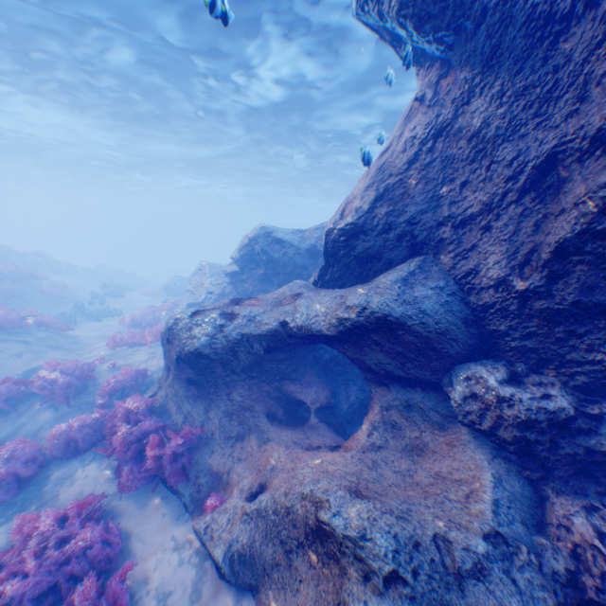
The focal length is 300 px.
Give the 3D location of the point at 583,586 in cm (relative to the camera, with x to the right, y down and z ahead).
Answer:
(307, 310, 331)

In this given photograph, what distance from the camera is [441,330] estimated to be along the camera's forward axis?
484 centimetres

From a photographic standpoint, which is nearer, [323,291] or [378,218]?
[378,218]

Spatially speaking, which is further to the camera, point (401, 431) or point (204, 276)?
point (204, 276)

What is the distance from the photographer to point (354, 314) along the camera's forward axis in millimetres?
5262

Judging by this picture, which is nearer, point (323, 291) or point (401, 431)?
point (401, 431)

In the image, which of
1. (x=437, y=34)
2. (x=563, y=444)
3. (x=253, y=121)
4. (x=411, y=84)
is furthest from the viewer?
(x=253, y=121)

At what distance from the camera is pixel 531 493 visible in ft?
13.3

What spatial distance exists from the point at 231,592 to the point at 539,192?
23.6 ft

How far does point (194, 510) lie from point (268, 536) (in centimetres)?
194

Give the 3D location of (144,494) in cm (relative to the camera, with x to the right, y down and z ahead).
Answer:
(-322, 390, 616)

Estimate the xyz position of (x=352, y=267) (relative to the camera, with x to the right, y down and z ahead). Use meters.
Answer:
(1.07, -0.76, 6.52)

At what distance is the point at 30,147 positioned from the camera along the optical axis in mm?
29594

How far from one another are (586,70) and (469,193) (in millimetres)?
1812

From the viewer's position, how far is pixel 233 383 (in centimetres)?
689

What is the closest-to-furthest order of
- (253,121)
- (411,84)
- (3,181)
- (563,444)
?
(563,444) → (411,84) → (253,121) → (3,181)

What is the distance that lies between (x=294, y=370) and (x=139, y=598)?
4.58 meters

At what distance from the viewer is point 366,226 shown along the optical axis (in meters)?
6.05

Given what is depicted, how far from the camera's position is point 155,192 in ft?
162

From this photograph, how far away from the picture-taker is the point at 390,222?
5.78 metres

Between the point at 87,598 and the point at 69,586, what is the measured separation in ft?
1.41

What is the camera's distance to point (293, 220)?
72250 mm

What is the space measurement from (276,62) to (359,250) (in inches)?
489
